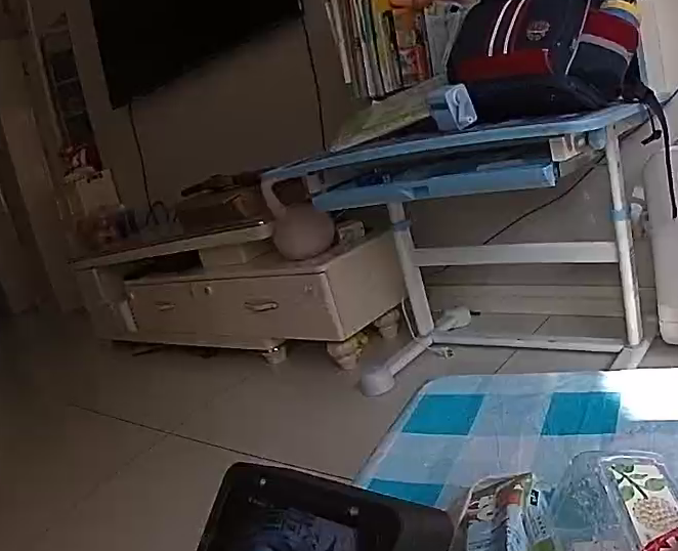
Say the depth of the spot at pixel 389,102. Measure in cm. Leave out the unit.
144.4
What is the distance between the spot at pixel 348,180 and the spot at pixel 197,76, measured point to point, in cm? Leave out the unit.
117.7
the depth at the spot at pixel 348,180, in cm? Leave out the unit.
141.4
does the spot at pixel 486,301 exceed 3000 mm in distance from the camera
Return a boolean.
false
